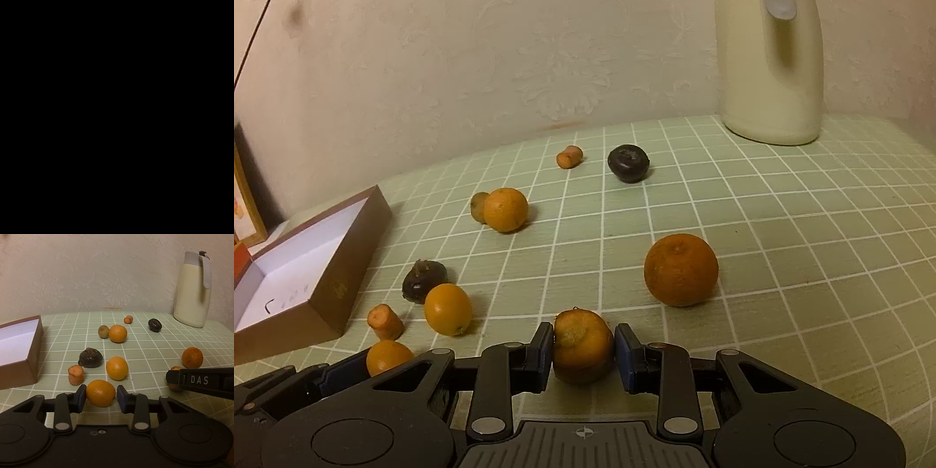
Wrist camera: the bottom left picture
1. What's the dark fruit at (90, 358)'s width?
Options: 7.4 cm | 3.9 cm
3.9 cm
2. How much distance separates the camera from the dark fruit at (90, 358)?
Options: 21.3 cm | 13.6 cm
21.3 cm
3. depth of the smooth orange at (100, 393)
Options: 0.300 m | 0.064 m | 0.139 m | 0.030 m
0.139 m
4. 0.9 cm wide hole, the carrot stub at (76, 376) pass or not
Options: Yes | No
No
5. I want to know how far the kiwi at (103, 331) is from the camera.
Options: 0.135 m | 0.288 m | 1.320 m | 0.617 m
0.288 m
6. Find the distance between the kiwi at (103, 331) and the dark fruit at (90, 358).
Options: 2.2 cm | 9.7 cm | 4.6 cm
9.7 cm
